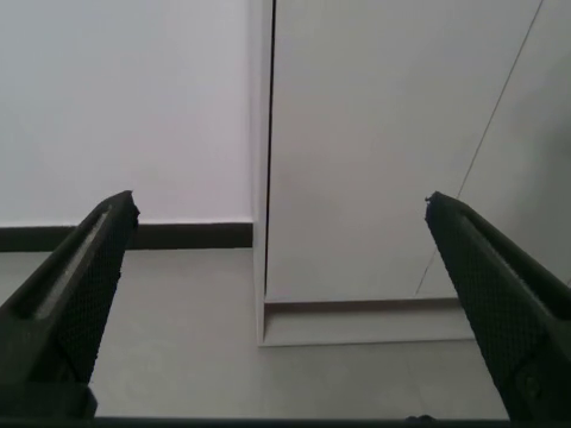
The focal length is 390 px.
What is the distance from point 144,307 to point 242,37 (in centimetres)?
45.0

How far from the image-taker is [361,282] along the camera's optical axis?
0.517 m

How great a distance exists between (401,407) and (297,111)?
0.449 m

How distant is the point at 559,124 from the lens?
0.400 meters

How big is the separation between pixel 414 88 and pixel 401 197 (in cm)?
12.2

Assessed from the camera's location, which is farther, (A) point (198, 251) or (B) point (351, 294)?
(A) point (198, 251)

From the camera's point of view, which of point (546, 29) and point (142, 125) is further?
point (142, 125)

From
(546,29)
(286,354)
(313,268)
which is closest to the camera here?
(546,29)

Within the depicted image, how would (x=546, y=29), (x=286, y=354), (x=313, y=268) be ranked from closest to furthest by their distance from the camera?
(x=546, y=29) → (x=313, y=268) → (x=286, y=354)

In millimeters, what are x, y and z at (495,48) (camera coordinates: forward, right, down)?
(343, 176, -140)

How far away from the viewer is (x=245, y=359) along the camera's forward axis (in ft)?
1.930

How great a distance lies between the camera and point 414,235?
473 millimetres

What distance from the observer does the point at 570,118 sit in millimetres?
397

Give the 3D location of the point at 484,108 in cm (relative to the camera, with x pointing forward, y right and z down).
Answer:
(37.8, 18.4, -9.8)

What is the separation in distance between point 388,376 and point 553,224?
11.91 inches

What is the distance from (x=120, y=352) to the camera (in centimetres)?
57.5

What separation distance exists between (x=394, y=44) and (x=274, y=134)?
124mm

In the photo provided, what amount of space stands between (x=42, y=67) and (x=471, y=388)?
2.541 ft

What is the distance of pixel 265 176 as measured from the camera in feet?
1.274

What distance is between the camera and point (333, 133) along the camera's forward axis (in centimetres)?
37.0

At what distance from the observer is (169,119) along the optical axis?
585mm

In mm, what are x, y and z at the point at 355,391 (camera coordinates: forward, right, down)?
(570, 99, 258)

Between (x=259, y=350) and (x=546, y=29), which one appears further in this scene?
(x=259, y=350)
